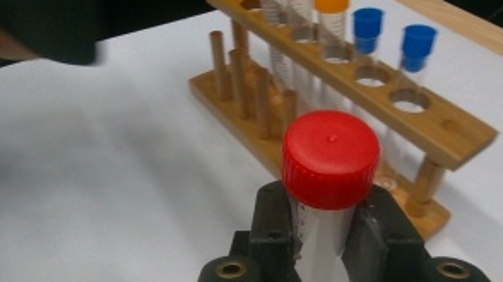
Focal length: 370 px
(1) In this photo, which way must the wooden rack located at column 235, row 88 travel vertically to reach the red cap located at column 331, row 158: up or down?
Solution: down
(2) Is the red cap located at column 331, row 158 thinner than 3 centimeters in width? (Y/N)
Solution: Y
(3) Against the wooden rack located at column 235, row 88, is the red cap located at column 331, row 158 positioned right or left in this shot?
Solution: right
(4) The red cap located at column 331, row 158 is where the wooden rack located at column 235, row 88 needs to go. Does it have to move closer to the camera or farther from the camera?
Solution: closer
